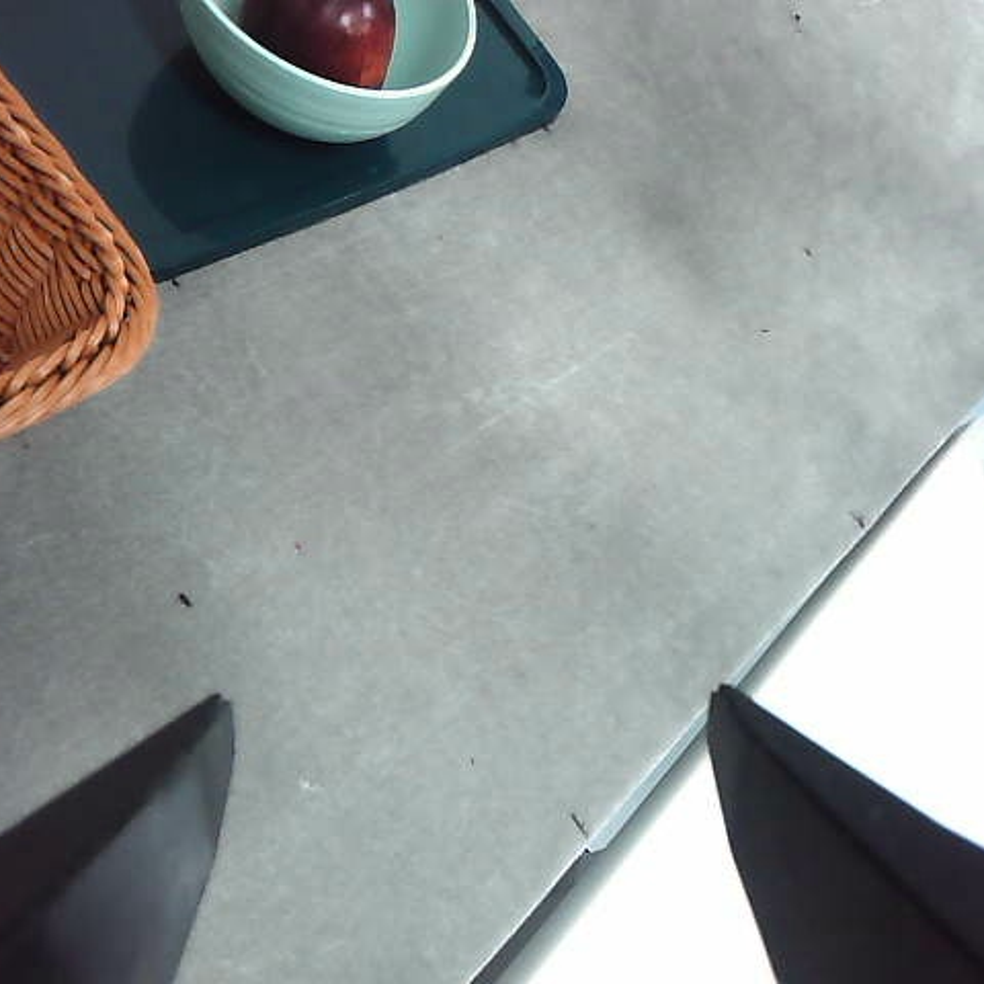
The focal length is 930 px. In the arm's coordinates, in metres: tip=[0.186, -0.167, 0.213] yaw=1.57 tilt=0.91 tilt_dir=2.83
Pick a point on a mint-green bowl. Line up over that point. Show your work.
Mint-green bowl: at (302, 103)
Spot straight below the gripper: (245, 875)
Offset right in the image ≈ -0.018 m (measured parallel to the ground, though from here the point appears right of the landing spot)
Offset up in the image ≈ 0.259 m
Image right, in the arm's axes = (cos(yaw), sin(yaw)) = (cos(1.57), sin(1.57)) = (0.001, 1.000)
Image up, in the arm's axes = (-sin(yaw), cos(yaw)) = (-1.000, 0.001)
Move = offset right × image right + offset up × image up = -0.018 × (0.001, 1.000) + 0.259 × (-1.000, 0.001) = (-0.259, -0.018) m
New position = tip + move = (0.186, -0.167) + (-0.259, -0.018) = (-0.073, -0.185) m
Length of the move = √((-0.259)² + (-0.018)²) = 0.260 m
Lined up already (within 0.02 m)? 0.260 ≥ 0.02, so no
